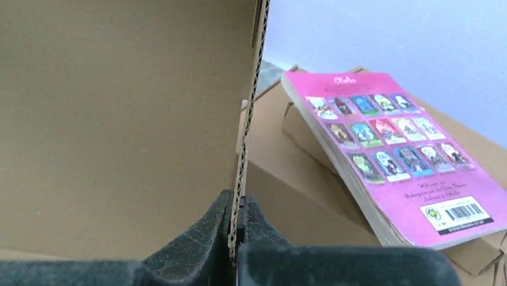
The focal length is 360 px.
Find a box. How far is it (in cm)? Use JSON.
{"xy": [105, 57], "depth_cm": 19.3}
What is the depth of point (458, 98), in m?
0.453
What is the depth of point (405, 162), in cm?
28.3
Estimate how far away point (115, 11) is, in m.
0.189
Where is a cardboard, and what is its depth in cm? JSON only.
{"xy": [305, 201], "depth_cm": 29.5}
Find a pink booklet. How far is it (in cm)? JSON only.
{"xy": [416, 185], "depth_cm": 26.6}
